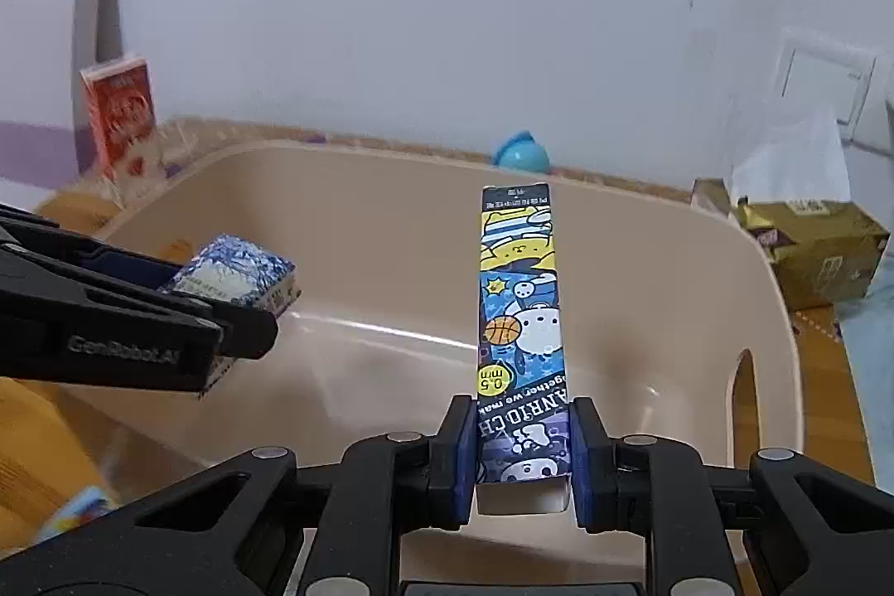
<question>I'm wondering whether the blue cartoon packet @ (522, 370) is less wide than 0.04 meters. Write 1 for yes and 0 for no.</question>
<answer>1</answer>
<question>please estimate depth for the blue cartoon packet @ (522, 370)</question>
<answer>Around 0.142 meters.</answer>
